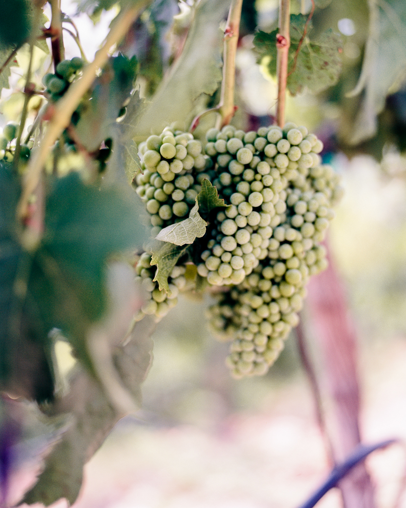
The grape bunch at [254, 235], length end to end? Report lengths in mm. Just the number.
181

Quick one: depth of the grape leaf at [307, 59]? Report lengths in mm. Just the number.
416

What does the grape leaf at [307, 59] measure across? Report lengths in mm. Just the number.
74

How wide is the grape bunch at [254, 235], so I know how far to open the claw? Report lengths in mm. Just the number.
123

Tell me the distance between the grape leaf at [307, 59] and the grape bunch at [254, 235]. Report lengths in mm. Just the number.
167

